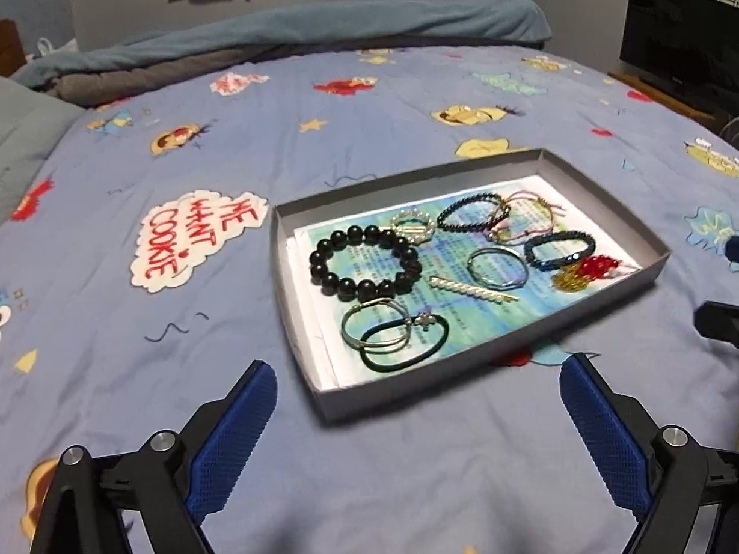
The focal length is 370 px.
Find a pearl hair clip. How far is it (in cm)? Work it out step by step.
Location: (471, 289)
Opposite edges: (427, 280), (515, 301)
Apparent span = √((515 − 427)² + (301 − 280)²) = 90 px
Physical span ≈ 6.8 cm
Depth = focal length × physical span ÷ apparent span = 370 × 6.8 ÷ 90 = 28.0 cm
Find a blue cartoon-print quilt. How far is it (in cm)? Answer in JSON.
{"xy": [119, 345], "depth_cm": 21.4}
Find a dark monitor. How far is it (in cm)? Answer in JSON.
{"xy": [691, 44], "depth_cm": 100.7}
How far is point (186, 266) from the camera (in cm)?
28.2
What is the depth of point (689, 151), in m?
0.51
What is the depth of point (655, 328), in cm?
24.1
